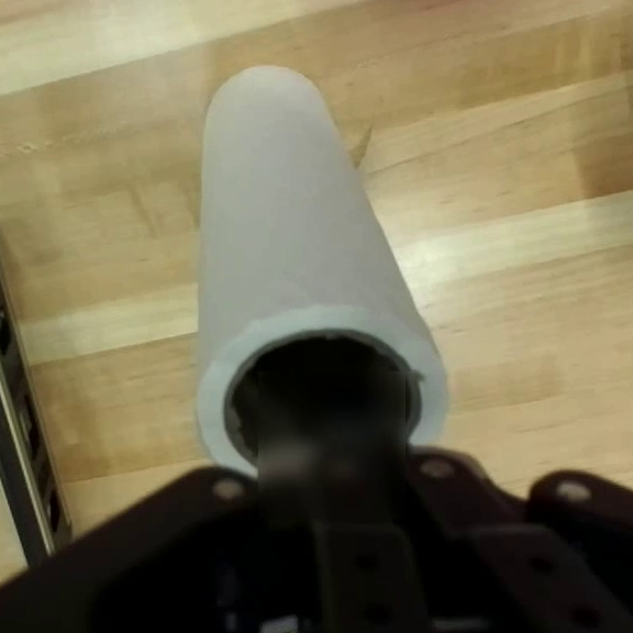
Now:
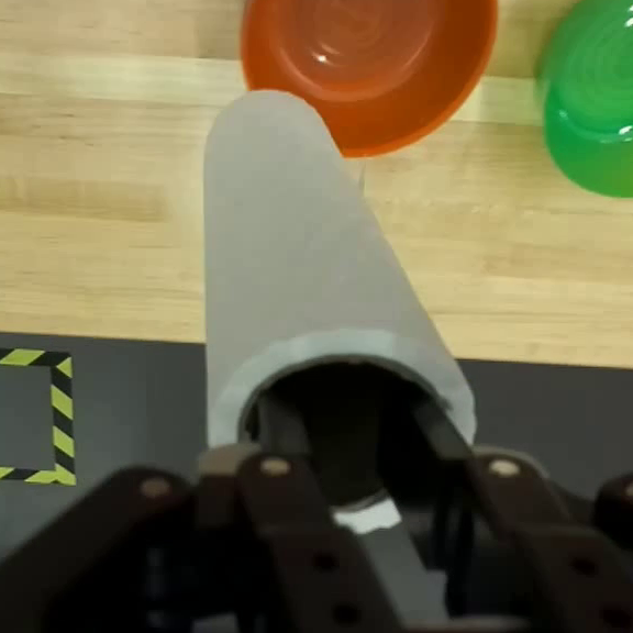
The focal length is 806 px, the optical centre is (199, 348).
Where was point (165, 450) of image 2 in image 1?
hidden
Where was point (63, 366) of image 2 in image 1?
hidden
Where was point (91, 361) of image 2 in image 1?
hidden
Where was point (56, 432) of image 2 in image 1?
hidden
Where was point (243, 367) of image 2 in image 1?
moved
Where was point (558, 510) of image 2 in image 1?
on the gripper
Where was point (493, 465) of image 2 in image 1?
on the gripper
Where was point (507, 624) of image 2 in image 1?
on the gripper
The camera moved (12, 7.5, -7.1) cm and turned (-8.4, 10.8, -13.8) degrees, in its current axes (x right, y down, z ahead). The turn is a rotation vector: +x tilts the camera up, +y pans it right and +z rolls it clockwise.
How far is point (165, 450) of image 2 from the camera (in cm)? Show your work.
Match in image 1: hidden, so can't triangulate
Depth: about 207.7 cm
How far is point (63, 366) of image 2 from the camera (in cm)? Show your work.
Match in image 1: hidden, so can't triangulate
Depth: about 191.0 cm
